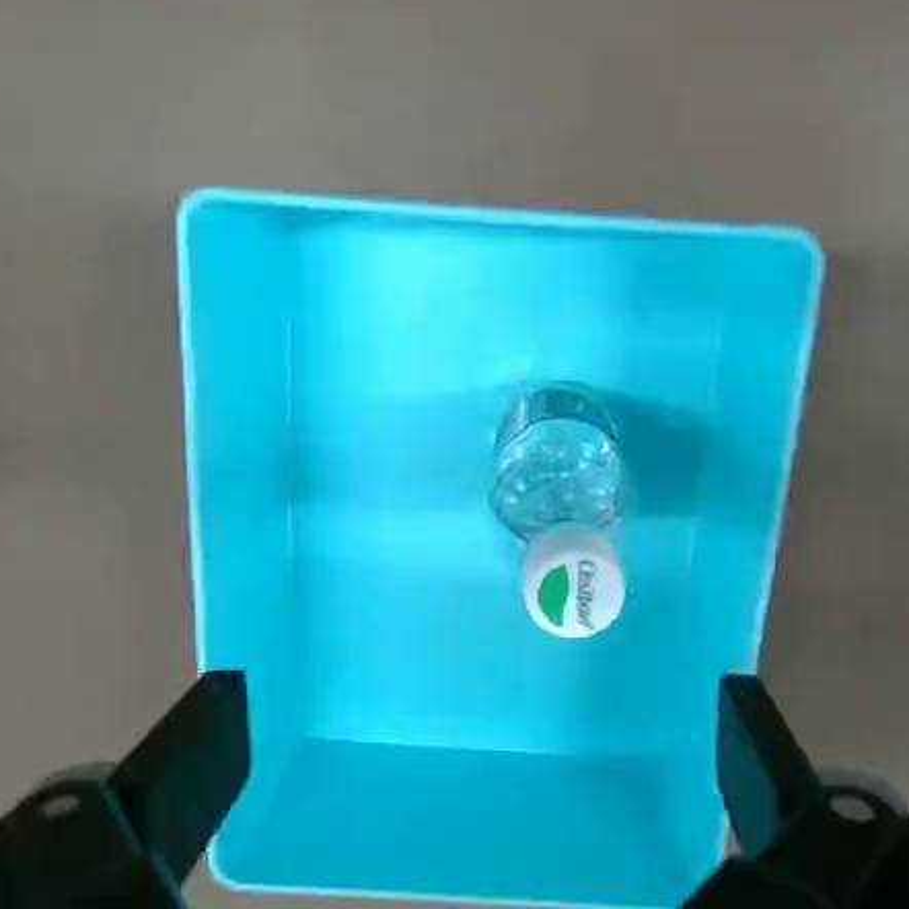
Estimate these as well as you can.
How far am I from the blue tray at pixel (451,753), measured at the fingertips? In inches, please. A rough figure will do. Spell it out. Fourteen inches.
